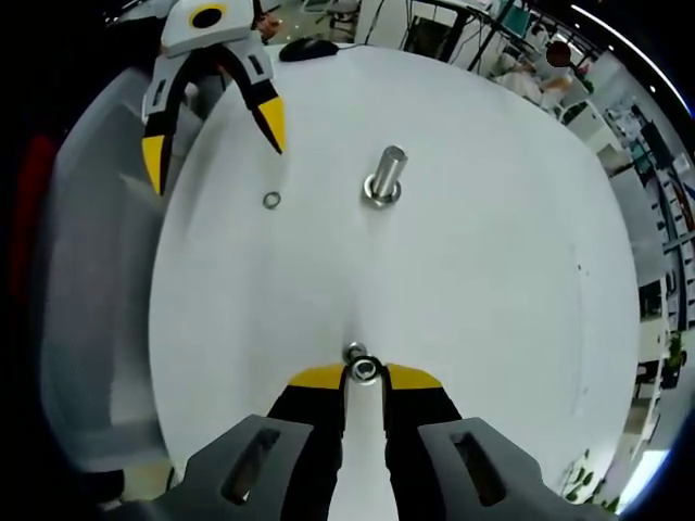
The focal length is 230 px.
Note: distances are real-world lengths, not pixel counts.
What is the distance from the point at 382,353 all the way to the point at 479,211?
0.619ft

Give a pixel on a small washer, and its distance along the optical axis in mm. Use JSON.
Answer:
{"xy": [365, 371], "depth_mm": 125}

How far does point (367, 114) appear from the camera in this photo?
0.821 ft

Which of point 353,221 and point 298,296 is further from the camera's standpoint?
point 353,221

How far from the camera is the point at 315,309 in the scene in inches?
7.30

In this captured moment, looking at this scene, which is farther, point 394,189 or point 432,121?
point 432,121

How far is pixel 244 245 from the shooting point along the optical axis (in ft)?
0.626

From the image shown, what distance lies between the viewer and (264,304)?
7.13 inches

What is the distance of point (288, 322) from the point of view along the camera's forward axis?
18.0 centimetres

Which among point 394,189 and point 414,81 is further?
point 414,81

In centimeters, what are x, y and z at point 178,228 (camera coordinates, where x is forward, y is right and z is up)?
(18.6, -18.3, 3.8)

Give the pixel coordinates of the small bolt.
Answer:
[354,352]

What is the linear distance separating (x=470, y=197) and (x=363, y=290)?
16.8 centimetres

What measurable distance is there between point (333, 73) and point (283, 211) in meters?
0.270

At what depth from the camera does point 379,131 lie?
0.244 metres

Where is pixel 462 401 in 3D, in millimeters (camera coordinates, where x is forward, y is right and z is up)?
(178, 104, -132)

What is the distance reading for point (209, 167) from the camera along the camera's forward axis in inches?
8.13

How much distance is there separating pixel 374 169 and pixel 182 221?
210 millimetres

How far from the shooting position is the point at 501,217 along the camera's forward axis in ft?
0.776
